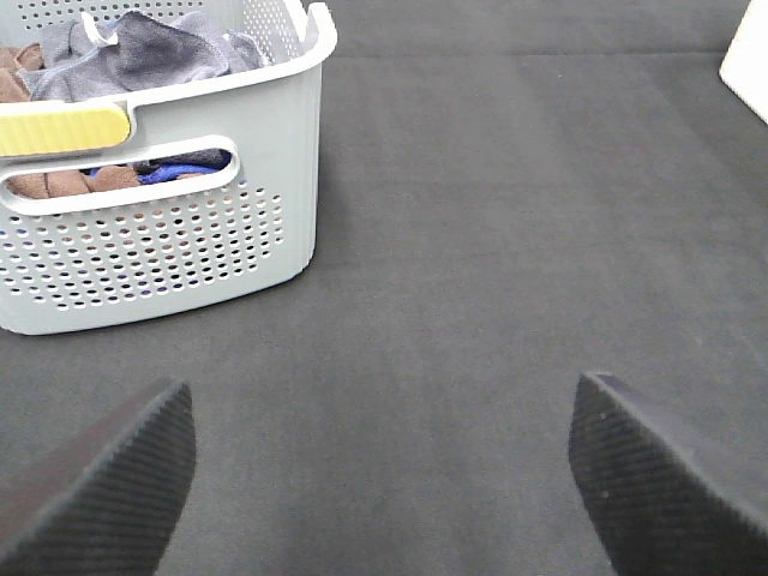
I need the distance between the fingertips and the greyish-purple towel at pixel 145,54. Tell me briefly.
I estimate 43.9cm.
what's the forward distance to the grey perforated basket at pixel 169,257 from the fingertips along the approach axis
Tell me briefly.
That'd be 25.9cm.
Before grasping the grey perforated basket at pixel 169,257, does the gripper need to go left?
Yep
